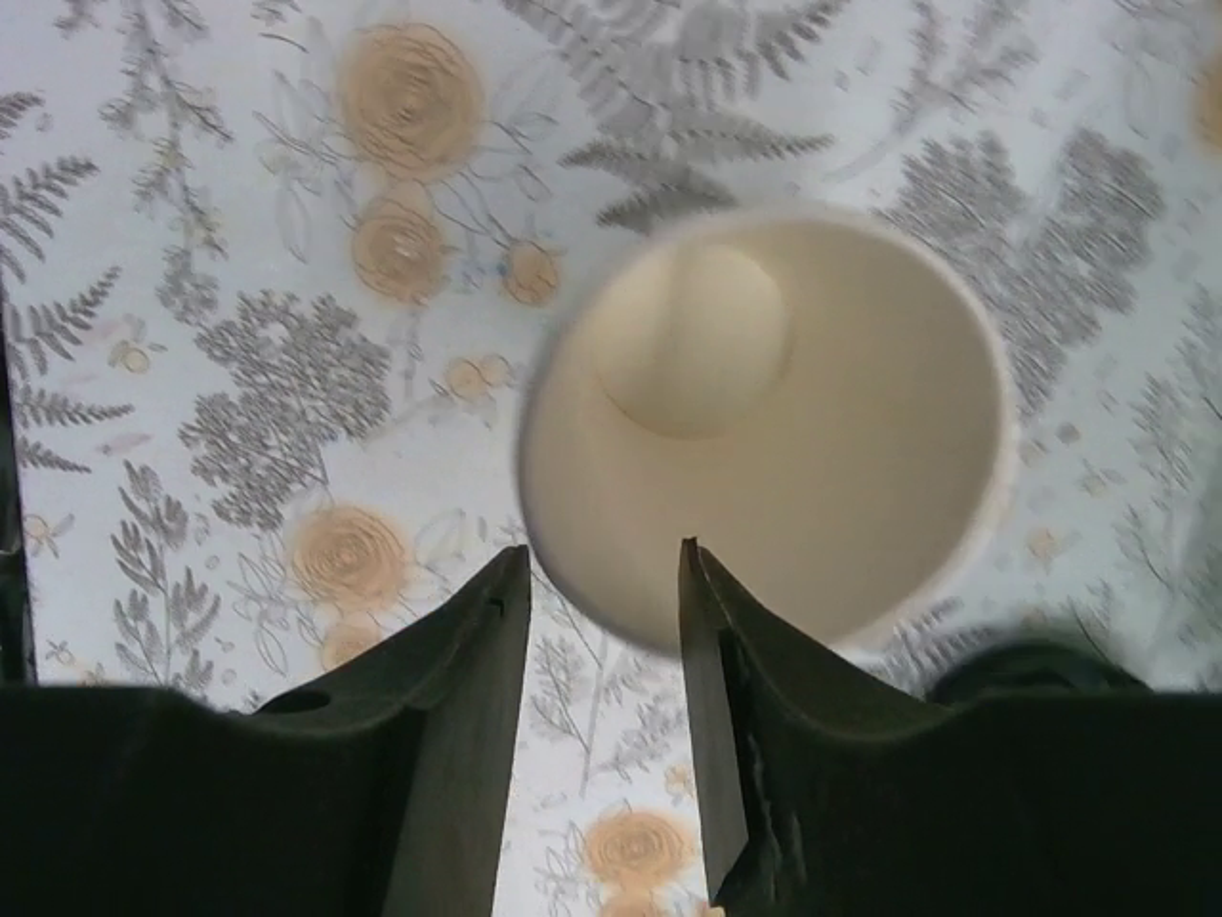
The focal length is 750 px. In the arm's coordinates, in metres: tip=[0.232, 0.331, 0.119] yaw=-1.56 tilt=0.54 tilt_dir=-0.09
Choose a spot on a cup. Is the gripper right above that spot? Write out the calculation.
Cup: at (846, 486)
Where the gripper would land: (593, 450)
Offset right in the picture ≈ 0.061 m
Offset up in the picture ≈ 0.001 m
Picture right, in the arm's axes = (cos(yaw), sin(yaw)) = (cos(-1.56), sin(-1.56)) = (0.011, -1.000)
Picture up, in the arm's axes = (-sin(yaw), cos(yaw)) = (1.000, 0.011)
Move = offset right × picture right + offset up × picture up = 0.061 × (0.011, -1.000) + 0.001 × (1.000, 0.011) = (0.002, -0.061) m
Goal = tip + move = (0.232, 0.331) + (0.002, -0.061) = (0.234, 0.270) m
Length of the move = √(0.002² + (-0.061)²) = 0.061 m
Lined up (within 0.02 m)? 0.061 ≥ 0.02, so no
